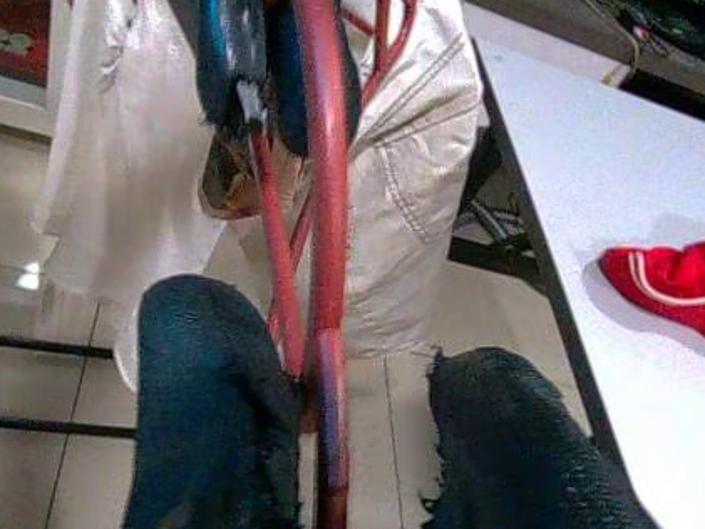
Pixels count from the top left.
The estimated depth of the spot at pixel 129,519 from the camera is 2.5 in.
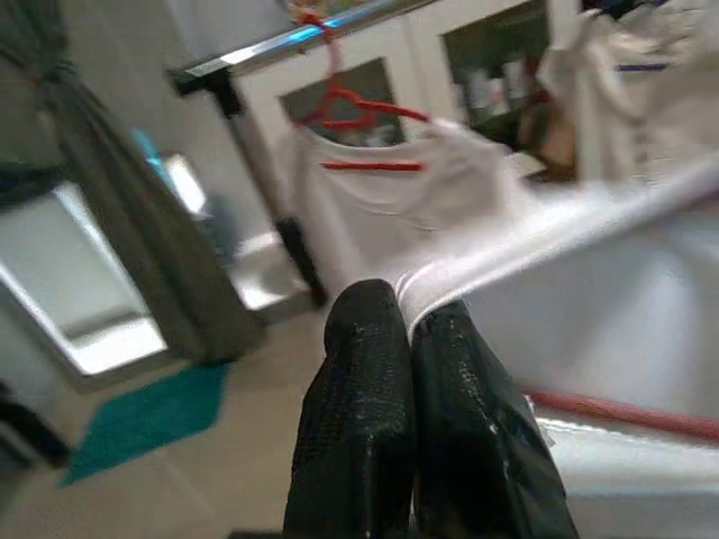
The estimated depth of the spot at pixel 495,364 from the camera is 2.7 in.
